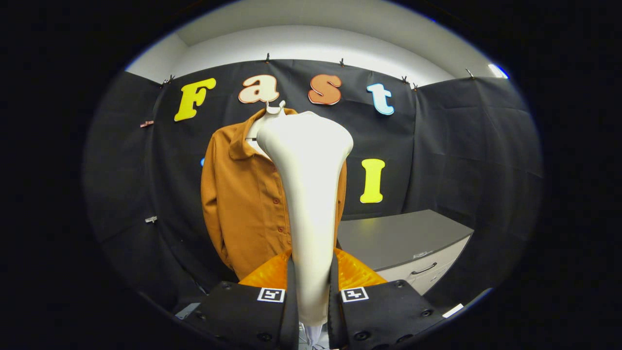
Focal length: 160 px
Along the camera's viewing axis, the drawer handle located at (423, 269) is 33 centimetres out.
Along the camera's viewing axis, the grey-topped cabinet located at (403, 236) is 44 centimetres out.
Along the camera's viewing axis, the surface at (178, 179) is 67 centimetres out.
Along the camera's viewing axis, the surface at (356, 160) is 91 centimetres out.
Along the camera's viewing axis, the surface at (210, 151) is 39 centimetres out.
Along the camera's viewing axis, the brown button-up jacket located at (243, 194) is 41 centimetres out.
